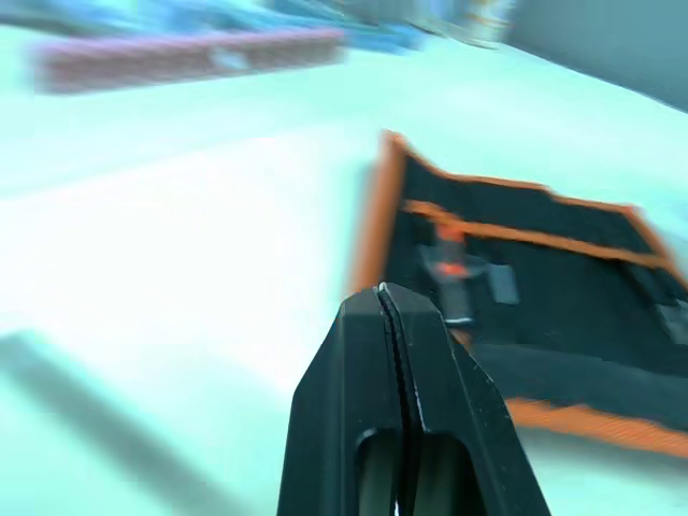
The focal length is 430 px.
**Question:** How far into the scene is the point at (390,294), counting from the camera? Measure in cm. Just the number.
**Answer:** 8.1

**Question:** In this picture, how far from the camera is the point at (75,469)? Measure in cm. Just the number.
**Answer:** 11.5

**Question:** What's the range from the camera to the point at (528,397)? Measure in cm. Just the number.
**Answer:** 15.5

**Question:** Is the gap between the camera and the point at (362,26) smaller than 100 centimetres? True or false?
**Answer:** true

**Question:** How far does the camera sit from the point at (128,29)? Measure in cm. Just the number.
**Answer:** 36.8

**Question:** Range to the point at (550,350)? Measure in cm. Just the number.
**Answer:** 17.6

